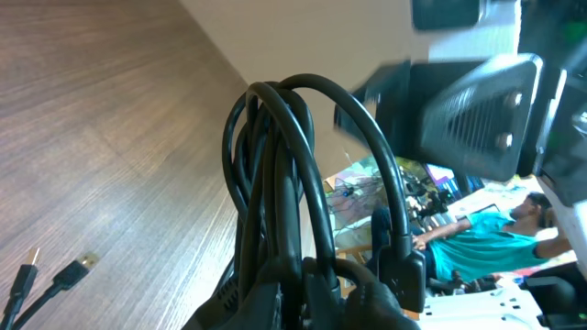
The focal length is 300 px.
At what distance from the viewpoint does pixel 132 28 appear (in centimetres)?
53.5

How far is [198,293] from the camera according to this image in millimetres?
401

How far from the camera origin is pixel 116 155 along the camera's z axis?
1.295ft

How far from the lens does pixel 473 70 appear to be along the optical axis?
0.156 metres

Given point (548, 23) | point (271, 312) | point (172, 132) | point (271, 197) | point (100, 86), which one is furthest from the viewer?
point (172, 132)

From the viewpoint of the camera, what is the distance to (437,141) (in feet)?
0.440

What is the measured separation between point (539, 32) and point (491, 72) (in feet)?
0.354

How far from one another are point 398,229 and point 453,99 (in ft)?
0.212

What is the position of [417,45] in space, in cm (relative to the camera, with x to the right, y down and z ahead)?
(29.9, -29.2, 71.5)

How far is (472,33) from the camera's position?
17.6 centimetres

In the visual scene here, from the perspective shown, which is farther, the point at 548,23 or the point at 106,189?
the point at 106,189

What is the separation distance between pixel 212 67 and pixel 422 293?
27.09 inches

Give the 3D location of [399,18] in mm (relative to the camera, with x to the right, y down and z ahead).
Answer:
(246, -343, 689)

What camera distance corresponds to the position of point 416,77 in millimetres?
189

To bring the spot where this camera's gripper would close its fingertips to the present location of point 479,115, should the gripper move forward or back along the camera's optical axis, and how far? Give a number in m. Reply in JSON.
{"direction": "forward", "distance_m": 0.046}

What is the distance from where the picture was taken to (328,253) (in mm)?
92

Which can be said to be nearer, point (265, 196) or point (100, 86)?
point (265, 196)

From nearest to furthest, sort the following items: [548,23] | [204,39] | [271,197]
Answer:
1. [271,197]
2. [548,23]
3. [204,39]

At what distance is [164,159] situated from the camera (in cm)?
45.9

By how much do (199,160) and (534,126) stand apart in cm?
46.7

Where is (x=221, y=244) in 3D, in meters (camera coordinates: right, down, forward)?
(-0.116, 0.126, 0.476)

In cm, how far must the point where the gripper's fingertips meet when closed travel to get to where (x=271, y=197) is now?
2.4

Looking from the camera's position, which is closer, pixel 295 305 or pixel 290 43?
pixel 295 305

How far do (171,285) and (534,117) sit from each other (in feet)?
1.315

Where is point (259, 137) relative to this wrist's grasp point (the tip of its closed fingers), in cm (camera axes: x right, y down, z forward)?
(-1.3, -4.5, 2.3)

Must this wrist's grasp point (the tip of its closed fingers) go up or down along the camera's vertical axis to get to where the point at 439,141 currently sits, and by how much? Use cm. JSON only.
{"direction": "up", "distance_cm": 4.5}

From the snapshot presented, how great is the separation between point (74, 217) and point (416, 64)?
364 mm
